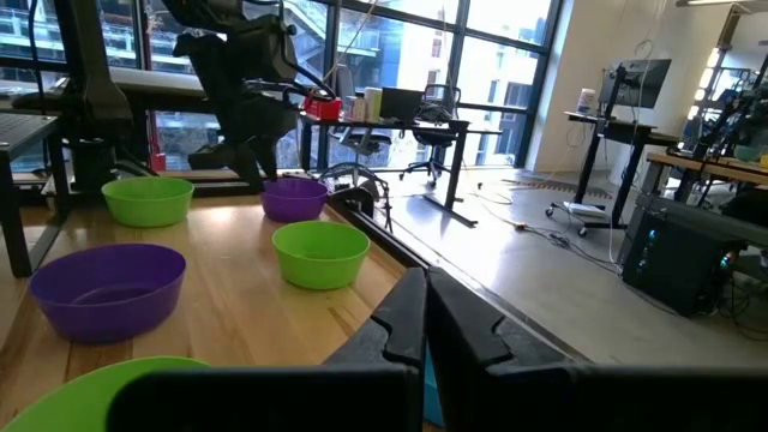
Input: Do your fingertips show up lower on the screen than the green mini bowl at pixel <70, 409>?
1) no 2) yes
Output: 1) no
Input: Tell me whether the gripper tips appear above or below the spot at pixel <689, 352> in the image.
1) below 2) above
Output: 2) above
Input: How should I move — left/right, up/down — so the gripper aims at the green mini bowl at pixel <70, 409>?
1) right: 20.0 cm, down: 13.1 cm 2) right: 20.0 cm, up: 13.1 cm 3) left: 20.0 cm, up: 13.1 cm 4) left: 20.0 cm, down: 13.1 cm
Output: 4) left: 20.0 cm, down: 13.1 cm
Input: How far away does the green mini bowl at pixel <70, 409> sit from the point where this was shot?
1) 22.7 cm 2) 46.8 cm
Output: 1) 22.7 cm
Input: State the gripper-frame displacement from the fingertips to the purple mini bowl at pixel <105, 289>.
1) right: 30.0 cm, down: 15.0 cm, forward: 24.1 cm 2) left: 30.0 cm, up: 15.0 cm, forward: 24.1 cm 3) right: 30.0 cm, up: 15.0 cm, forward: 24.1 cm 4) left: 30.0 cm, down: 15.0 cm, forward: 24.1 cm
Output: 4) left: 30.0 cm, down: 15.0 cm, forward: 24.1 cm
